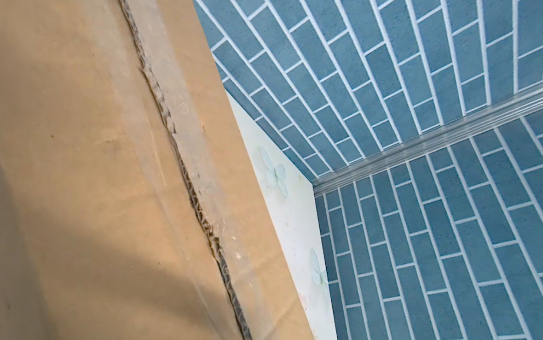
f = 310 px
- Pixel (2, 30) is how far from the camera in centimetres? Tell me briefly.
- I'd estimate 8.7 cm.
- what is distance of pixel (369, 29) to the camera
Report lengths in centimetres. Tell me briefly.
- I'd estimate 63.7 cm.
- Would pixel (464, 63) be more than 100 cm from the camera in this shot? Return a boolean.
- False
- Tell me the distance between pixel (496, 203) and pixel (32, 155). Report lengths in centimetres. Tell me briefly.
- The distance is about 84.1 cm.
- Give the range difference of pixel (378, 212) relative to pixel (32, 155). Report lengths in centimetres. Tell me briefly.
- The gap is 78.2 cm.
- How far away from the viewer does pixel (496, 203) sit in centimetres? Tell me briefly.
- That's 74.8 cm.
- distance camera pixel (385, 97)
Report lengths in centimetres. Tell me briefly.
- Estimated at 76.3 cm.
